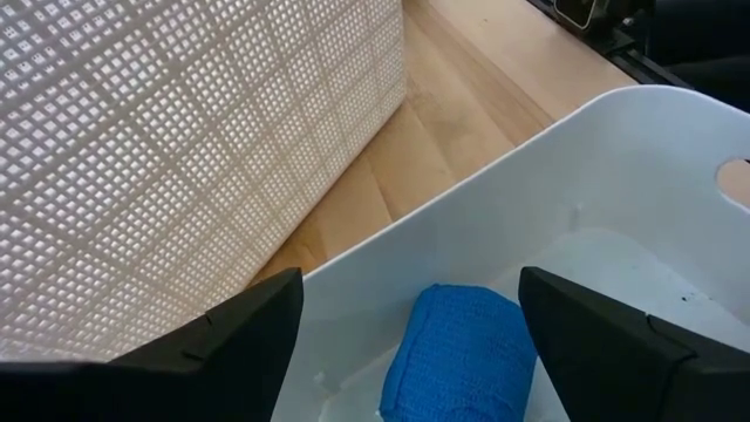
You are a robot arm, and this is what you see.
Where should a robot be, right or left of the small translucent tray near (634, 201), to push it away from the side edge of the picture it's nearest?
right
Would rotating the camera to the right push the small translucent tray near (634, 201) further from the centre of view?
no
